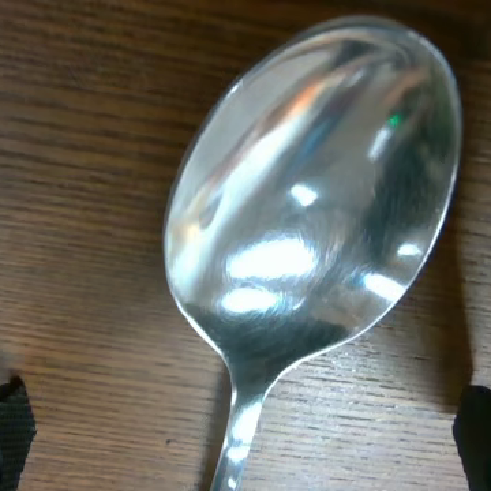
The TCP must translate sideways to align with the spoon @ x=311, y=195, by 11 mm to the right.
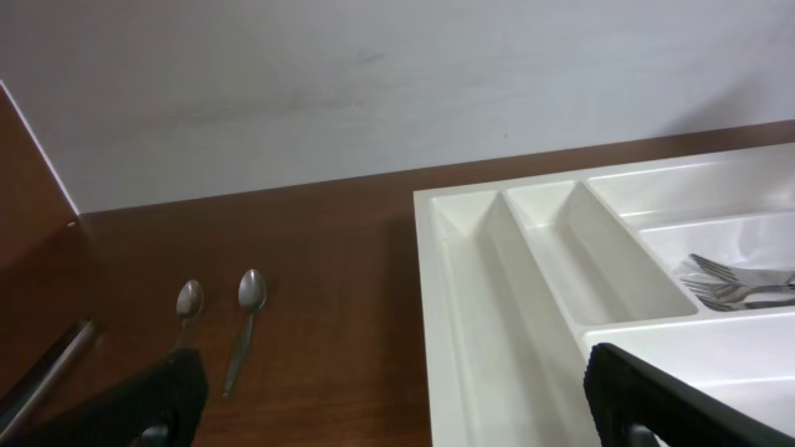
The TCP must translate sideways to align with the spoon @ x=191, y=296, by 207 mm to the left.
